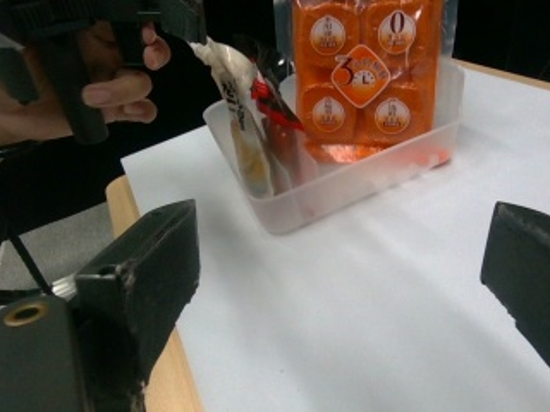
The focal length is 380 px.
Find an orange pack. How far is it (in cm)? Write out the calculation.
Location: (366, 40)
Opposite edges: (298, 81), (435, 81)
Span in the image = 435 − 298 = 137 px
True span ≈ 14.2 cm
Distance from the camera = focal length × true span / span in the image = 380 × 14.2 / 137 = 39.4 cm
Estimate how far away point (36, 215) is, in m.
1.40
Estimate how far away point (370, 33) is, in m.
0.36
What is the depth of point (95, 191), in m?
1.43
